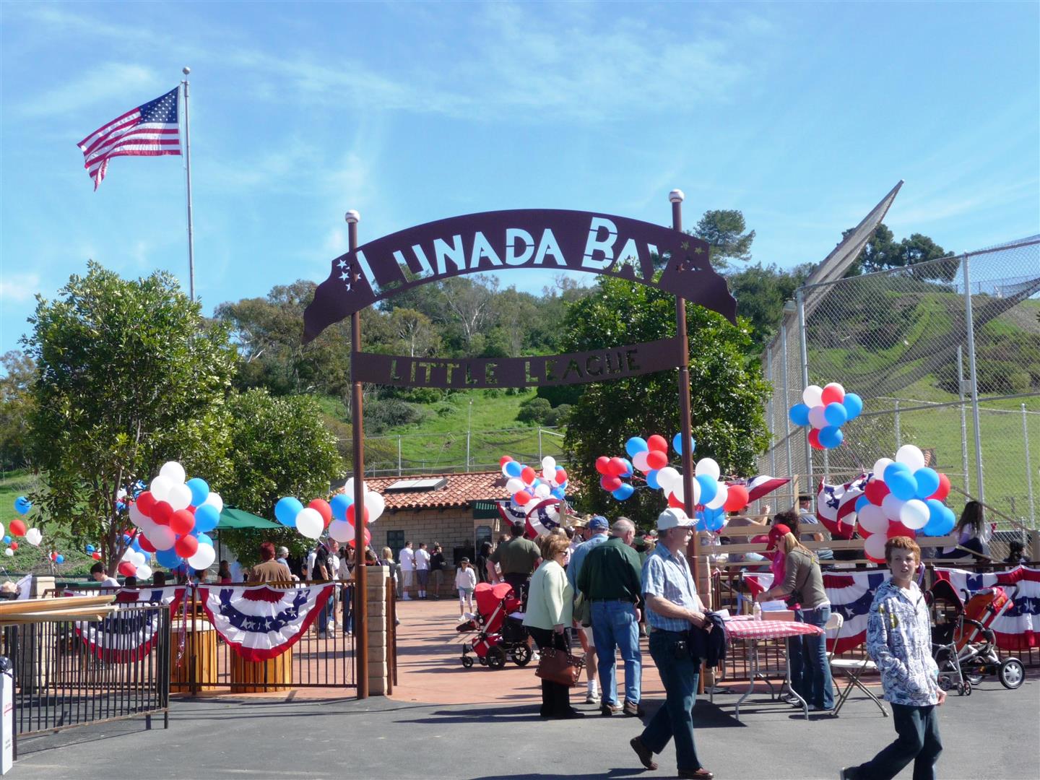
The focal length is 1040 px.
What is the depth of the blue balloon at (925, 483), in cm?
1103.9
